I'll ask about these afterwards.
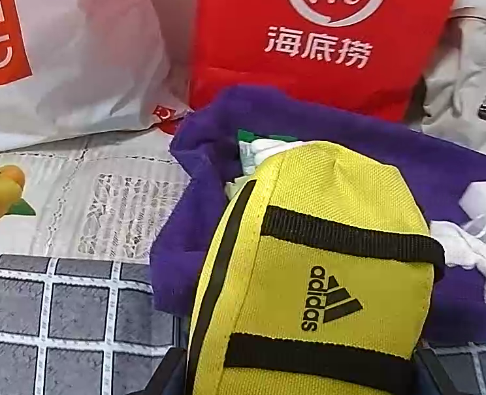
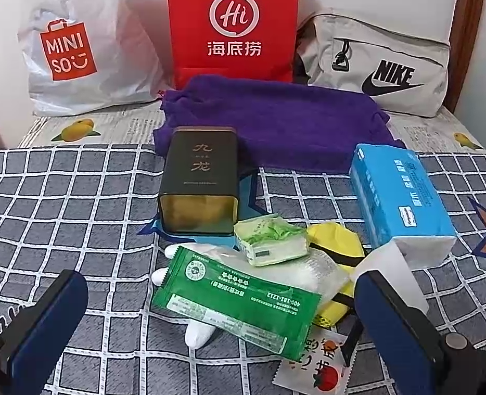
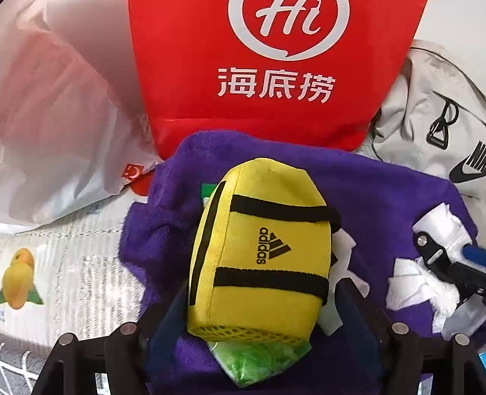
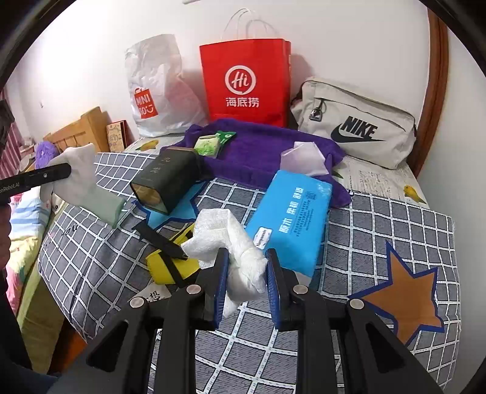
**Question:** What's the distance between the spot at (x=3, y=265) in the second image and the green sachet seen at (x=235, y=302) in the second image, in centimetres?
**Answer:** 26.0 centimeters.

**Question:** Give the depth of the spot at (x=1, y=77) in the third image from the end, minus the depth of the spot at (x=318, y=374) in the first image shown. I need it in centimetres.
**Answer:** 48.6 centimeters.

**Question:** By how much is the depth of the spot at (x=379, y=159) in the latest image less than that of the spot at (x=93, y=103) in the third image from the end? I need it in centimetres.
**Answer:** 11.5 centimeters.

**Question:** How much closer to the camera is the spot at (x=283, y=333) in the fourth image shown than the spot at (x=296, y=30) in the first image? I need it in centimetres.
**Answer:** 16.7 centimeters.

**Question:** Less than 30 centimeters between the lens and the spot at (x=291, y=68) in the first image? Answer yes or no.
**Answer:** No.

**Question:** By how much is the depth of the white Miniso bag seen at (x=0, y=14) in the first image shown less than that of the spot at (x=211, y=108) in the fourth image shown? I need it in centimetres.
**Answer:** 28.5 centimeters.

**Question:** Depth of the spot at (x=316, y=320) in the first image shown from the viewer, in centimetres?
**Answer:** 10.9 centimeters.

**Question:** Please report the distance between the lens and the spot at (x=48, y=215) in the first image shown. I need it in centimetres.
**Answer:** 28.2 centimeters.

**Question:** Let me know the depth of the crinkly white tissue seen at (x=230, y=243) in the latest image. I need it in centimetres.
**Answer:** 11.8 centimeters.

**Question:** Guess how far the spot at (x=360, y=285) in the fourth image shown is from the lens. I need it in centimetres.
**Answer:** 19.5 centimeters.

